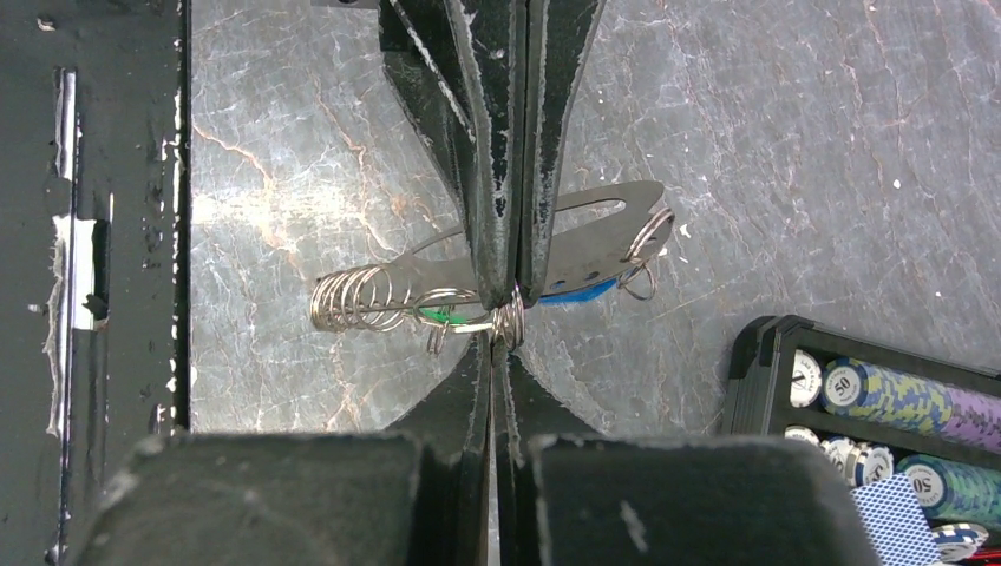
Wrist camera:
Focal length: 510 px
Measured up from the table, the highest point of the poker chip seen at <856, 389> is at 73 mm.
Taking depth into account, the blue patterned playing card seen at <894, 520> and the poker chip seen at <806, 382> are 93 mm apart.
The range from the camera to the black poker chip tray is 332 mm.
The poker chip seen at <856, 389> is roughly 35 mm across.
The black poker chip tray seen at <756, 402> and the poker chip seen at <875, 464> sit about 102 mm from each other.
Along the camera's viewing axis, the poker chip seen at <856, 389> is 328 mm out.
